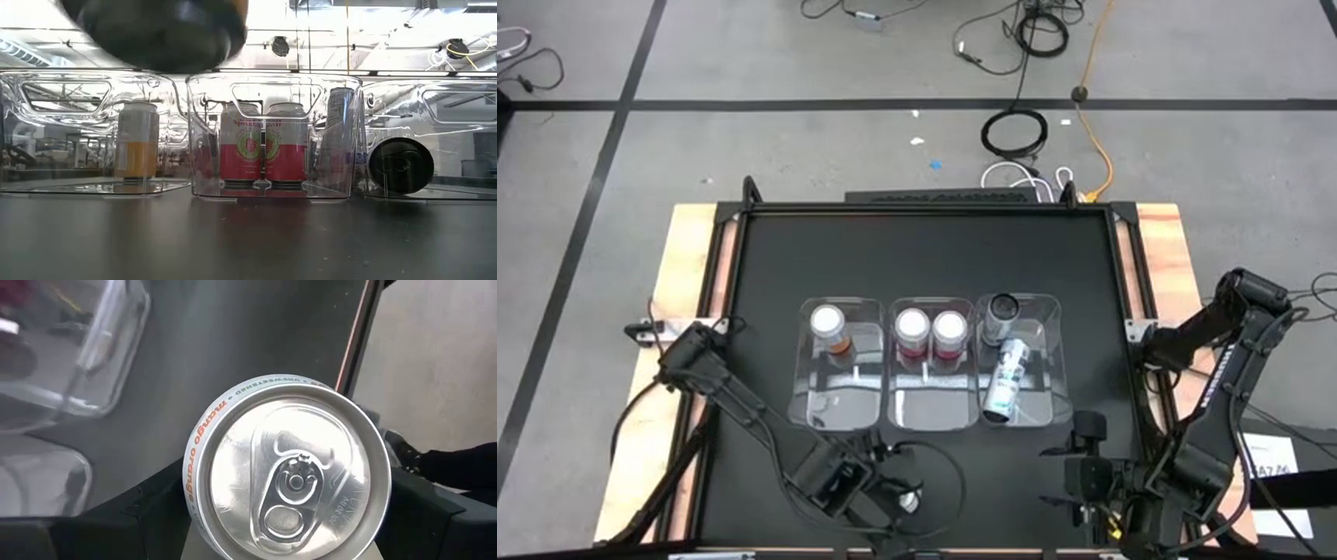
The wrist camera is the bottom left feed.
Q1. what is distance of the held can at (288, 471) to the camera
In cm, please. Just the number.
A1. 6.8

